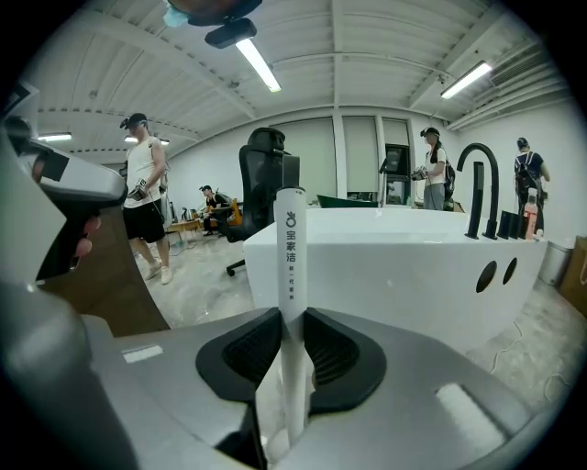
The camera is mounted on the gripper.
[request] hey which is further back, point x=286, y=119 or the white bathtub @ x=394, y=267
[reply] I'd go with point x=286, y=119.
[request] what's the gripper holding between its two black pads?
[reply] a white stick with dark printed characters
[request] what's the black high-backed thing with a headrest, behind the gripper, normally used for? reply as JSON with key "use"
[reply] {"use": "sitting on"}
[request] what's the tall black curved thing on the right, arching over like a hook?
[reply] a faucet
